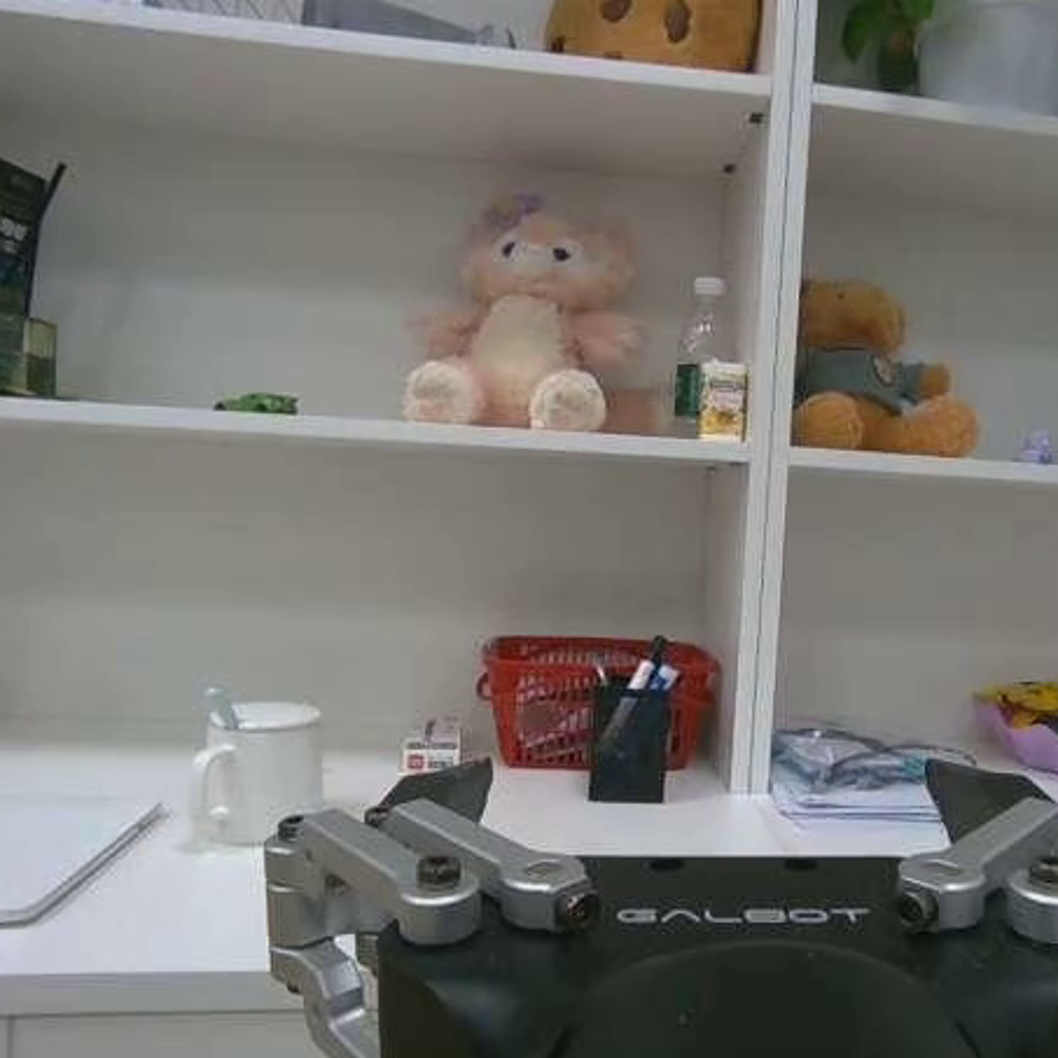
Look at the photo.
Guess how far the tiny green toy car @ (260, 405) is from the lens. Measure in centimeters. Looks like 88.1 centimeters.
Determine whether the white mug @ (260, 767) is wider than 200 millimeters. No
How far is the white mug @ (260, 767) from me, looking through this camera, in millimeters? Approximately 710 millimeters.
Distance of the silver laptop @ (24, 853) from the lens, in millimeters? Roughly 650 millimeters.
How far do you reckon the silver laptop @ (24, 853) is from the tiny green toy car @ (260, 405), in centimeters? Somewhere around 43.5 centimeters.
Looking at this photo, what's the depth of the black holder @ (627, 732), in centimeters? The depth is 86.1 centimeters.
